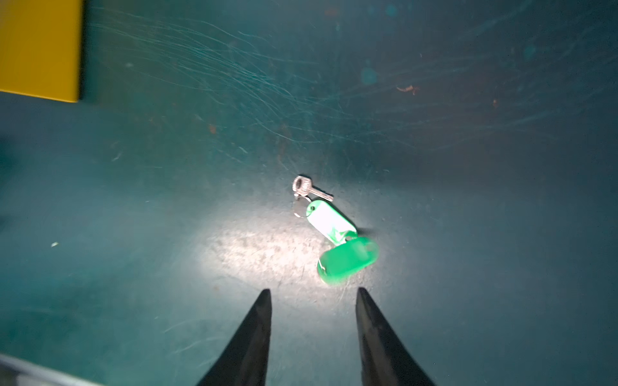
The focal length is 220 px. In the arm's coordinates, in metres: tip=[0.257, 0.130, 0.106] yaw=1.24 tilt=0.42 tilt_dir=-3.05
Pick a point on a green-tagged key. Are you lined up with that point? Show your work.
Green-tagged key: pixel (324, 217)
Going straight down, the gripper lands at: (329, 238)
Error right in the image ≈ -0.004 m
Error up in the image ≈ 0.018 m
Image right, in the arm's axes = (cos(yaw), sin(yaw)) = (cos(1.24), sin(1.24)) = (0.325, 0.946)
Image up, in the arm's axes = (-sin(yaw), cos(yaw)) = (-0.946, 0.325)
Move = error right × image right + error up × image up = -0.004 × (0.325, 0.946) + 0.018 × (-0.946, 0.325) = (-0.018, 0.002) m
New position = tip + move = (0.257, 0.130) + (-0.018, 0.002) = (0.239, 0.132) m
Distance to move = √((-0.018)² + 0.002²) = 0.018 m
Lined up (within 0.02 m)? 0.018 < 0.02, so yes
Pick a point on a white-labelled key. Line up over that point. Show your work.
White-labelled key: pixel (303, 188)
Going straight down, the gripper lands at: (329, 238)
Error right in the image ≈ -0.023 m
Error up in the image ≈ 0.041 m
Image right, in the arm's axes = (cos(yaw), sin(yaw)) = (cos(1.24), sin(1.24)) = (0.325, 0.946)
Image up, in the arm's axes = (-sin(yaw), cos(yaw)) = (-0.946, 0.325)
Move = error right × image right + error up × image up = -0.023 × (0.325, 0.946) + 0.041 × (-0.946, 0.325) = (-0.046, -0.008) m
New position = tip + move = (0.257, 0.130) + (-0.046, -0.008) = (0.211, 0.122) m
Distance to move = √((-0.046)² + (-0.008)²) = 0.047 m
Lined up before moving (within 0.02 m)? 0.047 ≥ 0.02, so no
